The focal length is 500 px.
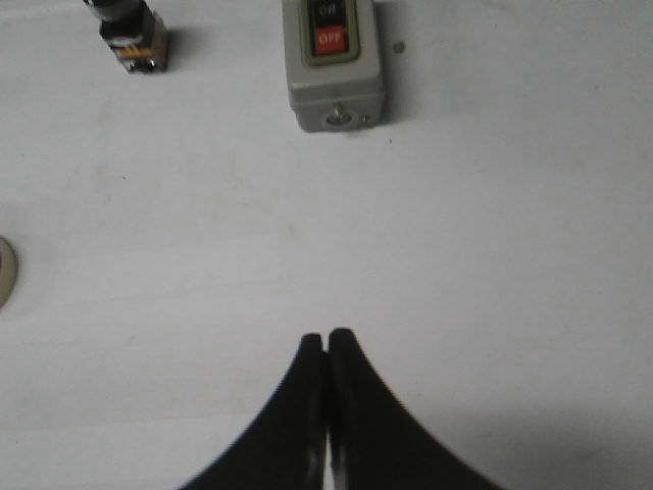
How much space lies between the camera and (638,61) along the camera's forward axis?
1.114 feet

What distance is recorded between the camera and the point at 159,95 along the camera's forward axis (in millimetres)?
370

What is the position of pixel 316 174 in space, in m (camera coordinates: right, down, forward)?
(-0.004, -0.039, 0.334)

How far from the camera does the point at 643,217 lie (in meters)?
0.300

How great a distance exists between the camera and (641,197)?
1.001 ft

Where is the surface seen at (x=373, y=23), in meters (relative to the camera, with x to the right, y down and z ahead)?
(0.031, -0.128, 0.310)

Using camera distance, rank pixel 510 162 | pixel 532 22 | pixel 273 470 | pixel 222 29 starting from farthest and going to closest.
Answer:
pixel 222 29 > pixel 532 22 > pixel 510 162 > pixel 273 470

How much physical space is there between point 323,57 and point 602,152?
18.4 cm

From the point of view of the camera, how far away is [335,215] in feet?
1.057

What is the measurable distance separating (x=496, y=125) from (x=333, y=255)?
13.9 cm

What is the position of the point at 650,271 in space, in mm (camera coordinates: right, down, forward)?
(186, 21, 288)

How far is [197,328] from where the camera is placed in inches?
12.00

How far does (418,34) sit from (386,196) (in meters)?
0.131

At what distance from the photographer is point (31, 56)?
1.297ft

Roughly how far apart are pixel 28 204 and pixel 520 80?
34.7cm

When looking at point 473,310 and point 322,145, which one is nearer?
point 473,310

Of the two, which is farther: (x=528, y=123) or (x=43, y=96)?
(x=43, y=96)

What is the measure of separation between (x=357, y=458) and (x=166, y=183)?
30.4cm

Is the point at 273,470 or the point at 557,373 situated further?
the point at 557,373

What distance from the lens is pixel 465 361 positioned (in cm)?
28.1

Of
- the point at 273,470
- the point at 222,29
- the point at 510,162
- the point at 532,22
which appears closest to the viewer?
the point at 273,470

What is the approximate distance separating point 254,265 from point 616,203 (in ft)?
0.733

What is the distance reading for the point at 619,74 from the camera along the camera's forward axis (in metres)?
0.338
